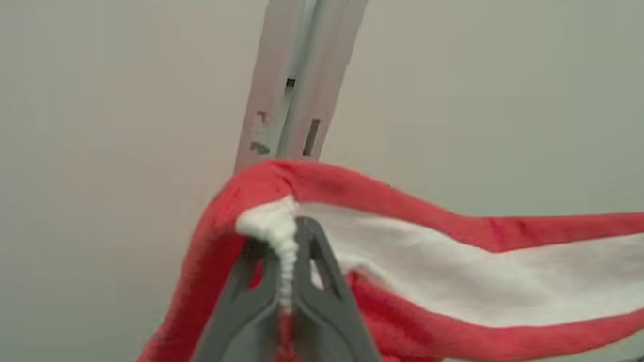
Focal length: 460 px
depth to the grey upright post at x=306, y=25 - 14.1in
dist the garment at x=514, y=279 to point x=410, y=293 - 1.8in
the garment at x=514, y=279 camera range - 7.1in
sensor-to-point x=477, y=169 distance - 19.9in
